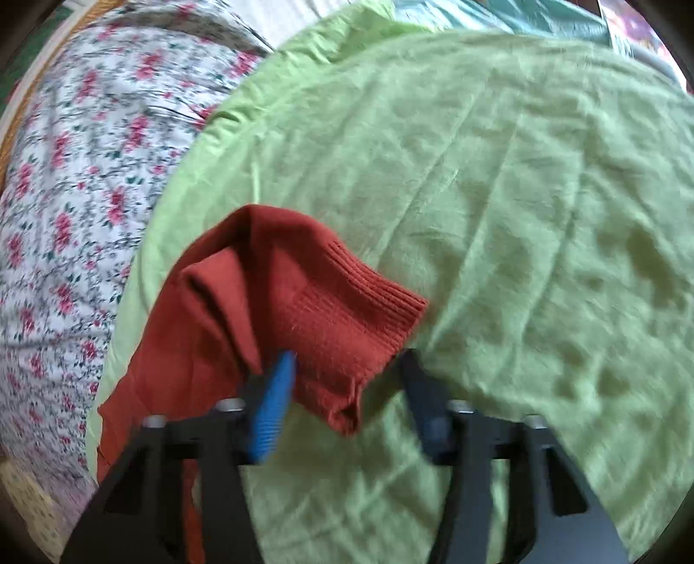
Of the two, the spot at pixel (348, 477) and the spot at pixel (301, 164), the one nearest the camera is the spot at pixel (348, 477).
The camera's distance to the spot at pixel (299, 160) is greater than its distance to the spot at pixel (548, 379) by 4.4 inches.
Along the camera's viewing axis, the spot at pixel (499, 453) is 2.4 inches out.
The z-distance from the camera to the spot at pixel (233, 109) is 10.1 inches.
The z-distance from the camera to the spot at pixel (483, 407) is 4.3 inches.
